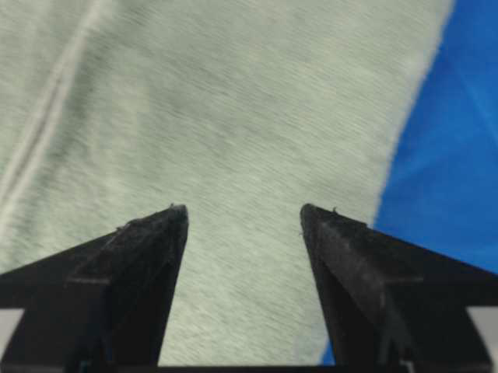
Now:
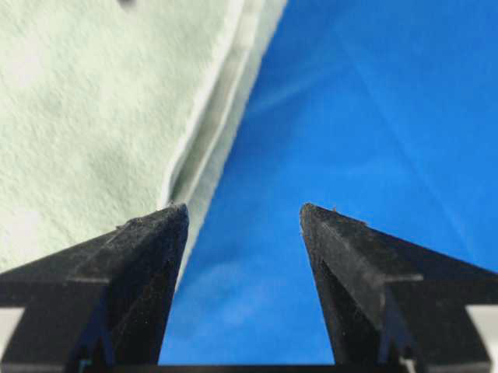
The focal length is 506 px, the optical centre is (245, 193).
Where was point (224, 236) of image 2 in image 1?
hidden
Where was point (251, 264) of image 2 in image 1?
hidden
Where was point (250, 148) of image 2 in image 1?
hidden
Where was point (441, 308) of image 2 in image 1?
on the gripper
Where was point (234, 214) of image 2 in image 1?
hidden
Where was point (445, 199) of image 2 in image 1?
out of view
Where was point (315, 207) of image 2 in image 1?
on the gripper
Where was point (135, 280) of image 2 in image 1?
on the gripper
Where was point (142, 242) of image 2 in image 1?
on the gripper
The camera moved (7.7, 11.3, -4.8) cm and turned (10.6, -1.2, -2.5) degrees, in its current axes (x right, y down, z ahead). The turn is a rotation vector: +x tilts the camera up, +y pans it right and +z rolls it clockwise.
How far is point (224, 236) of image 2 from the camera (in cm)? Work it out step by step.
Same point in image 1: hidden, so can't triangulate
Depth ≈ 32.9 cm
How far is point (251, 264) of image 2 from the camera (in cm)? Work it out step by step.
Same point in image 1: hidden, so can't triangulate
Depth ≈ 32.6 cm
